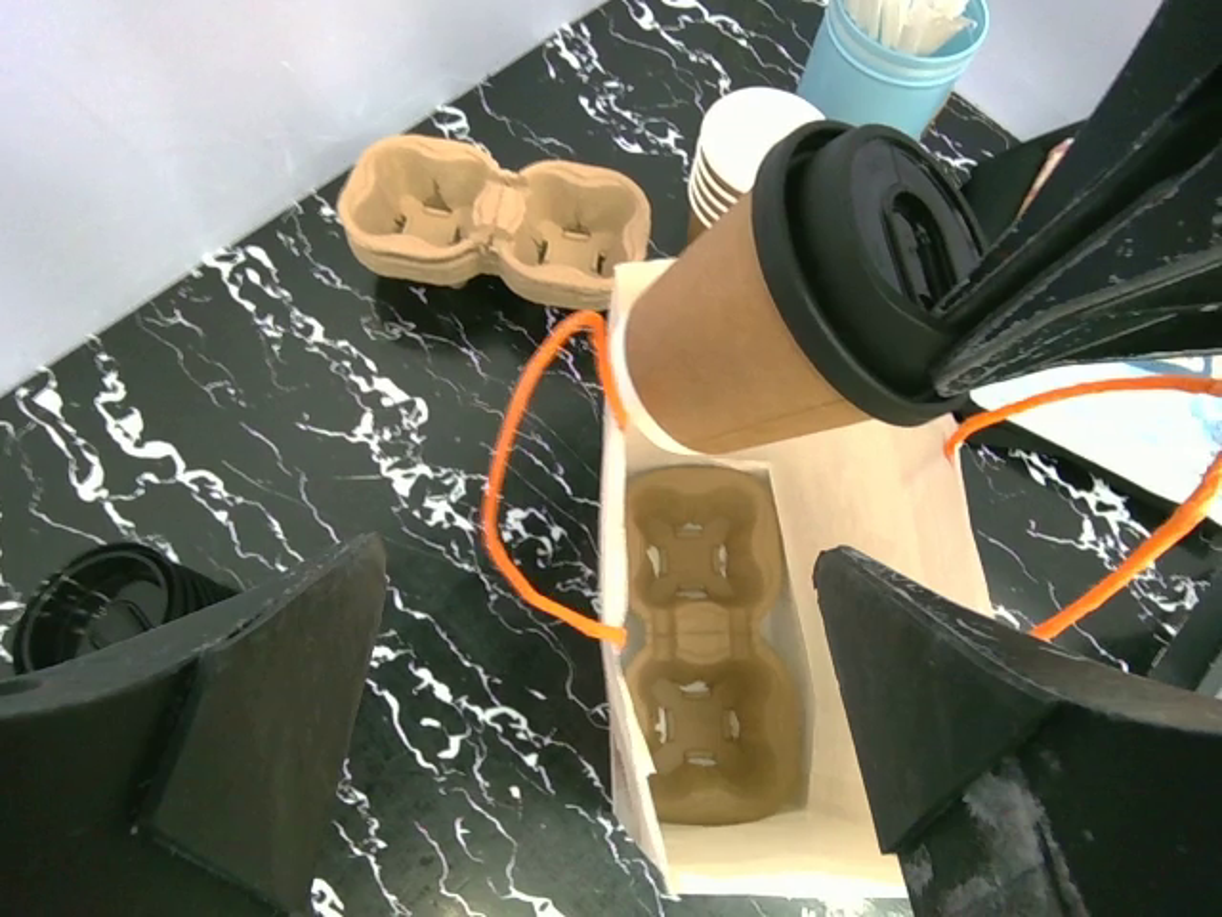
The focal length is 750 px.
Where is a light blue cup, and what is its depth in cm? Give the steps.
Location: (860, 81)
Opposite edges: (815, 42), (963, 71)
Size in pixels = √((963 − 815)² + (71 − 42)²) = 151 px
True size ≈ 10.4 cm
Distance from the camera = focal length × true size ÷ size in pixels = 750 × 10.4 ÷ 151 = 51.7 cm
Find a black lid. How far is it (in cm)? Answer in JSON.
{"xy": [867, 237], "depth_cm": 18.2}
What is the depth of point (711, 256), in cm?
20.6
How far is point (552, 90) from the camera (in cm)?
65.2
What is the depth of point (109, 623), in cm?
41.3
